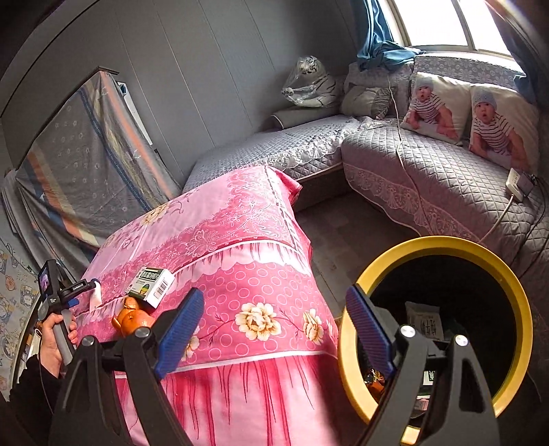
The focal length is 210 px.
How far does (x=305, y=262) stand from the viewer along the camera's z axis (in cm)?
36.3

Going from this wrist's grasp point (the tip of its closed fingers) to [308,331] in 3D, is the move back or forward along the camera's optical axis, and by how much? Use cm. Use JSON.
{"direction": "forward", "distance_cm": 10.6}

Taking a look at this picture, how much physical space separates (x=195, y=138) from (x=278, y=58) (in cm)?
111.6

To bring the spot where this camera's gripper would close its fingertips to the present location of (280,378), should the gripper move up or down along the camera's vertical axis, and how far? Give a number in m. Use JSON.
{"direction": "down", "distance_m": 0.099}

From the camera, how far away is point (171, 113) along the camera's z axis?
1.53m

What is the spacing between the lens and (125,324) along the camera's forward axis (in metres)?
0.22

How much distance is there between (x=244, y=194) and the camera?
46.0cm

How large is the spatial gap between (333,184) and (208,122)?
130.0 centimetres

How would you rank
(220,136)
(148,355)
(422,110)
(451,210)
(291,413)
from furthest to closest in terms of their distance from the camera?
1. (220,136)
2. (422,110)
3. (451,210)
4. (291,413)
5. (148,355)

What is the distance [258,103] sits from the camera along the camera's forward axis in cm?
169.4

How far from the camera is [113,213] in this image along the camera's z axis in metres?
1.36

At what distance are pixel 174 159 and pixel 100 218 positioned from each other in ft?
2.93

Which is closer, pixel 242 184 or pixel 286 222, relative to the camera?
pixel 286 222

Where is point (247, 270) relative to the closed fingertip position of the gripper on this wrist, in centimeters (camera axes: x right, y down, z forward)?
(-3.8, 1.3, 15.0)

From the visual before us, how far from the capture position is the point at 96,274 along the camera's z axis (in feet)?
1.54

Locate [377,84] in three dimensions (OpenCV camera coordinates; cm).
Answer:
(75.5, -109.6, 112.1)

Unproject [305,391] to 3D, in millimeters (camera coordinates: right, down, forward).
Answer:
(30, 152, 160)

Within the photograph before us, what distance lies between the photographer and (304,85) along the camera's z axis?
146.1cm

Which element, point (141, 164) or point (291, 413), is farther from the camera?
point (141, 164)

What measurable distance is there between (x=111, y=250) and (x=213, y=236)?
488mm

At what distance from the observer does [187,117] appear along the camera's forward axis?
5.240ft

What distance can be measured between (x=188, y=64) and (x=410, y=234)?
2118mm

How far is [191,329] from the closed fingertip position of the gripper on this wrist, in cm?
5.7

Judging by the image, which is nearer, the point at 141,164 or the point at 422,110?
the point at 422,110

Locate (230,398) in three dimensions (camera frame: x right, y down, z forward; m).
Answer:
(-0.041, 0.151, 0.147)

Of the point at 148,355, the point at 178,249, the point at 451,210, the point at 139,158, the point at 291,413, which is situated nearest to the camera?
the point at 148,355

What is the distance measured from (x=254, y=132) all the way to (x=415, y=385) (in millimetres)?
2077
